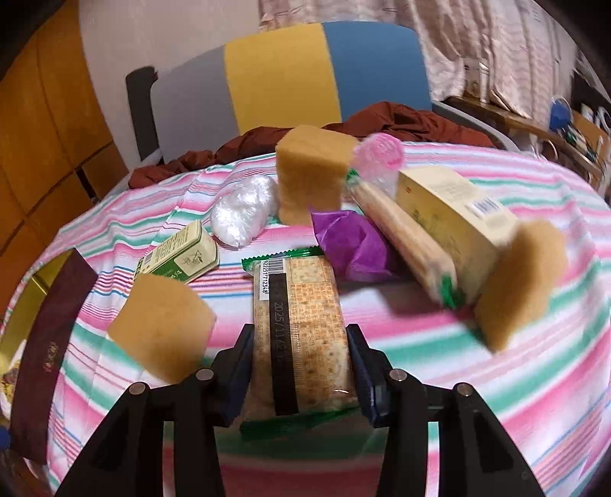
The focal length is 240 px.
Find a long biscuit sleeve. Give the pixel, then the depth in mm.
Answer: x=407, y=245, 112 mm
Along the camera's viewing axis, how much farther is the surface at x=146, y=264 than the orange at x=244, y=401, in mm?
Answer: no orange in this image
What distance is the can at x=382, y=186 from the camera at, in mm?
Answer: not in the image
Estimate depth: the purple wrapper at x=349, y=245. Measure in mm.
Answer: 129 mm
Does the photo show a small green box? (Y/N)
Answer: Y
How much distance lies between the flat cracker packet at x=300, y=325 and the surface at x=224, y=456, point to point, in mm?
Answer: 82 mm
